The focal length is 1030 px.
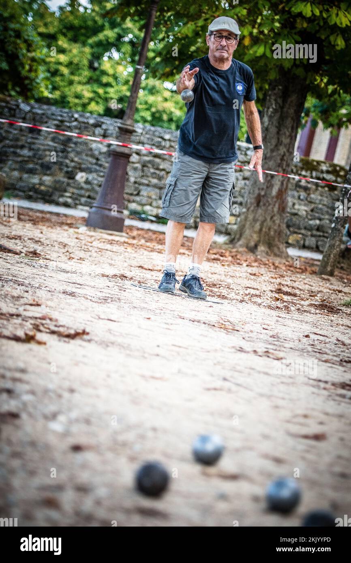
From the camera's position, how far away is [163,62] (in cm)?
1905

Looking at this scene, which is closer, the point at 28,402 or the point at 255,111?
the point at 28,402

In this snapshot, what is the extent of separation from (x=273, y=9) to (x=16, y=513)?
14.6 metres

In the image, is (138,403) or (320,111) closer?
(138,403)

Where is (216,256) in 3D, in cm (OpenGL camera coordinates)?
(66, 41, -1650)

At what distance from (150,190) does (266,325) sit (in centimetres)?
1844

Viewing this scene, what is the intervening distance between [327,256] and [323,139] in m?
37.1

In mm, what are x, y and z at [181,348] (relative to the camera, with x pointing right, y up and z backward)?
(30, -342, -5254)

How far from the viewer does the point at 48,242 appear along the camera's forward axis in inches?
480

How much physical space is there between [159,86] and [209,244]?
4338 cm

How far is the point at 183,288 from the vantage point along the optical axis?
9.00 m

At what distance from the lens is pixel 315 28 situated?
15086 mm

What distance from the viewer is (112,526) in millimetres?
2354

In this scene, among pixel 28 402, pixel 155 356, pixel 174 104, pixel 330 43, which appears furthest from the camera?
pixel 174 104

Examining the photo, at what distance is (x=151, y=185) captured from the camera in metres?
25.6

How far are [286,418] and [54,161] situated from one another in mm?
21485

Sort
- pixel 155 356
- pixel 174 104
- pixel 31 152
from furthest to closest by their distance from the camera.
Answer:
pixel 174 104
pixel 31 152
pixel 155 356

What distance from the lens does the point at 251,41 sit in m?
16.1

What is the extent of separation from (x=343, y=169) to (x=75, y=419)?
78.9ft

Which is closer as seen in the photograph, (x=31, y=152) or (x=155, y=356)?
(x=155, y=356)

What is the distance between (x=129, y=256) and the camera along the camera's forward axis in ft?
42.0

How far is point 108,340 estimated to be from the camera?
502 cm

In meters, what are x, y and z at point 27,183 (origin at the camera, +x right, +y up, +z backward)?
(-3.54, 2.34, -24.48)
